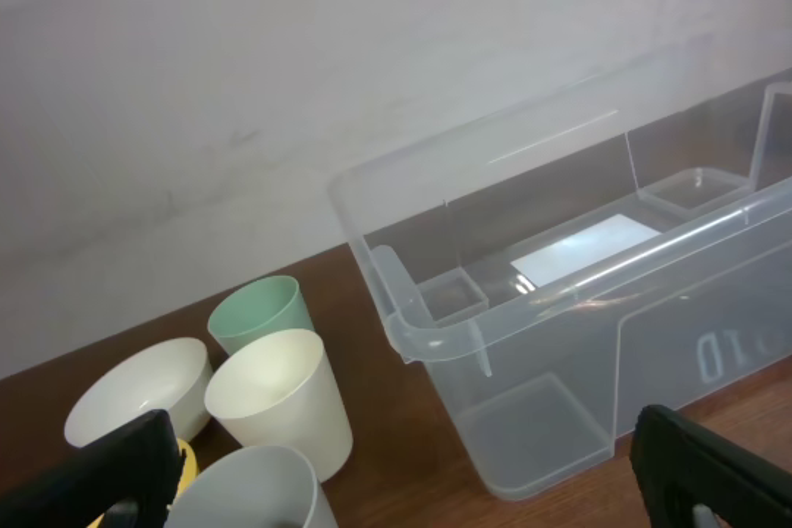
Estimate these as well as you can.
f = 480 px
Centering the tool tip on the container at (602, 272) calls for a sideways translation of 0.074 m right.
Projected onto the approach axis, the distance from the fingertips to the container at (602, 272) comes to 0.093 m.
